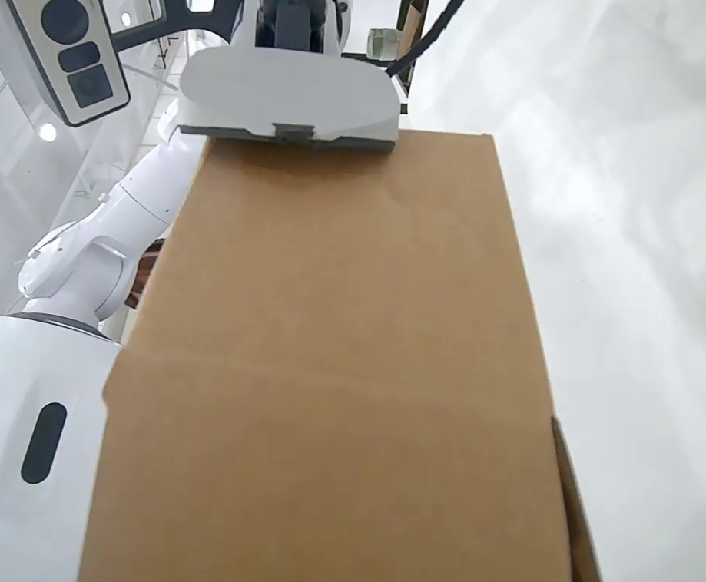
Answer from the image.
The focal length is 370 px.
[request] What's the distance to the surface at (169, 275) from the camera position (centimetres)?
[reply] Its depth is about 7.0 centimetres.
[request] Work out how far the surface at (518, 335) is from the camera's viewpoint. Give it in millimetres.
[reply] The camera is 72 millimetres from the surface at (518, 335).
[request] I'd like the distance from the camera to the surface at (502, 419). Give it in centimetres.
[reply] It's roughly 6.4 centimetres from the lens.
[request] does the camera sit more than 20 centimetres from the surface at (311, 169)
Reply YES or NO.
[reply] NO.
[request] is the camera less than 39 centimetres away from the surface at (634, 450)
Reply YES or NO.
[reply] YES.
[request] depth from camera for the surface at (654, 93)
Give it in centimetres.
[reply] Around 19.1 centimetres.
